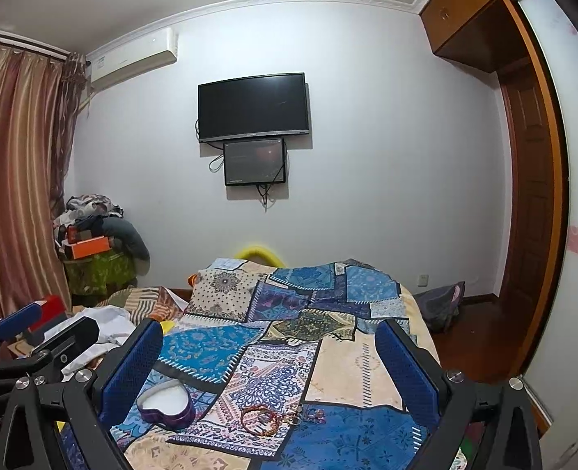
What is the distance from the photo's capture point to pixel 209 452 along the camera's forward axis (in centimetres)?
20.7

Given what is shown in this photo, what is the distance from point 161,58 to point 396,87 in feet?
5.632

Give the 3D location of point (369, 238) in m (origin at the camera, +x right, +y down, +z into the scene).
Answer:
(0.547, 0.016, 1.661)

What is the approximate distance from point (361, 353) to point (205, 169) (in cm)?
152.2

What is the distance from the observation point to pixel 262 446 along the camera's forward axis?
0.728ft

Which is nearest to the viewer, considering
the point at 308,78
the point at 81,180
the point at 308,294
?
the point at 308,294

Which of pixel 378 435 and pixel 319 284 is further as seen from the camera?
pixel 319 284

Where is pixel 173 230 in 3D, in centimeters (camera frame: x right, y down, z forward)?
(-83.5, -3.9, 170.9)

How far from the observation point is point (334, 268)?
40.78 inches

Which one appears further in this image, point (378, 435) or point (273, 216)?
point (273, 216)

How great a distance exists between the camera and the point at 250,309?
79.6 centimetres

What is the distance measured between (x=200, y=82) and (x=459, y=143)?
6.334 ft

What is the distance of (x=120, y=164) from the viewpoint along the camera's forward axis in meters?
1.625

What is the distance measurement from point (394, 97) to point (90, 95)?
2532 mm

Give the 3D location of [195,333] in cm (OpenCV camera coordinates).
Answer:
(-22.5, 23.9, 55.5)

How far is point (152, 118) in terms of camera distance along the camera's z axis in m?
1.556

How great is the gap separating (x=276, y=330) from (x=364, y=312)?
29.1 cm

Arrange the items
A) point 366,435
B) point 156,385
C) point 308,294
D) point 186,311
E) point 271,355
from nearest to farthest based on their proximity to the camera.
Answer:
point 366,435
point 156,385
point 271,355
point 186,311
point 308,294

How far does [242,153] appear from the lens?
151.7 cm

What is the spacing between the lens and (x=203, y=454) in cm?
20.5

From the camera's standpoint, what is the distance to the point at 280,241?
1695 millimetres

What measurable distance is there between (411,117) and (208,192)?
151.3 cm

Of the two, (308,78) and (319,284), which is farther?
(308,78)
